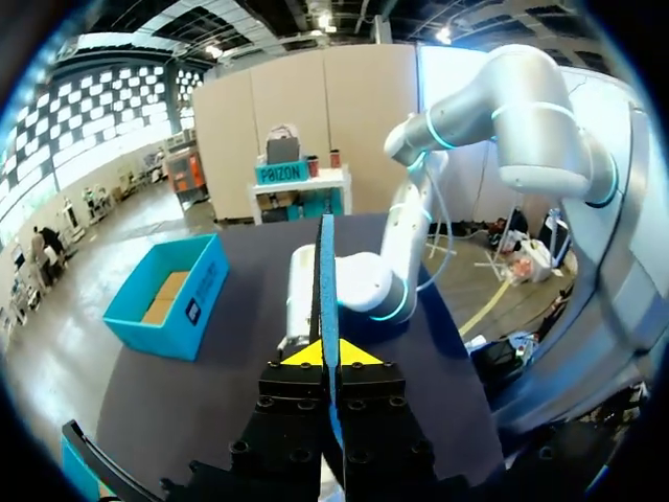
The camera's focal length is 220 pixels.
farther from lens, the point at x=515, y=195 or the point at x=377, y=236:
the point at x=515, y=195
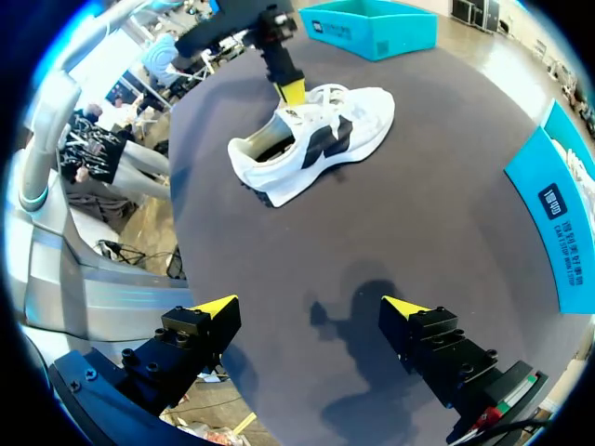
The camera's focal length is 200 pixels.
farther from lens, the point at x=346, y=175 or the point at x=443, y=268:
the point at x=346, y=175
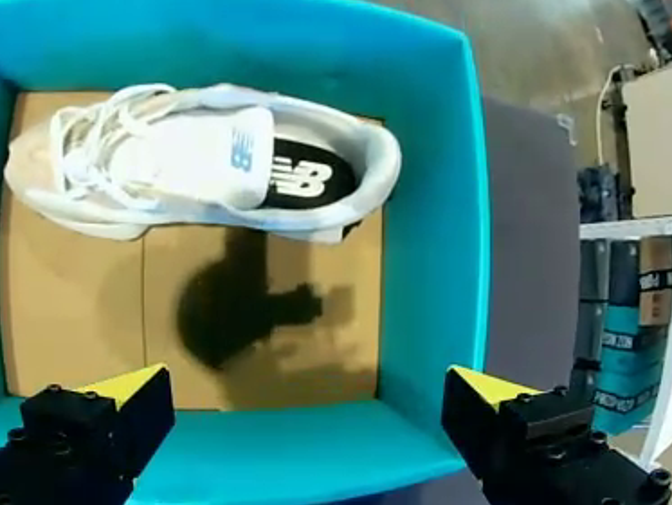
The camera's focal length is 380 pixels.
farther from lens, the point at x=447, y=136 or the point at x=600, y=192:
the point at x=600, y=192
